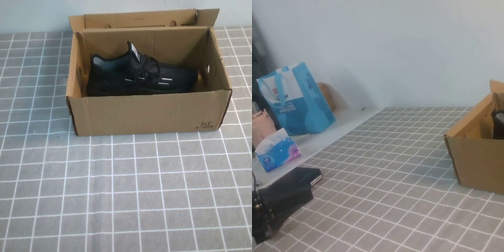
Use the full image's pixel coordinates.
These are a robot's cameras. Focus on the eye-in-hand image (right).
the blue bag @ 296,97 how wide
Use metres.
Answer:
about 0.23 m
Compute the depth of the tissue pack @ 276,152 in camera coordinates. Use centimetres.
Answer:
about 109 cm
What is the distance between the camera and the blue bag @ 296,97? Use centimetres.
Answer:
about 126 cm
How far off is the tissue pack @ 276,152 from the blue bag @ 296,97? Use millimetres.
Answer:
about 269 mm
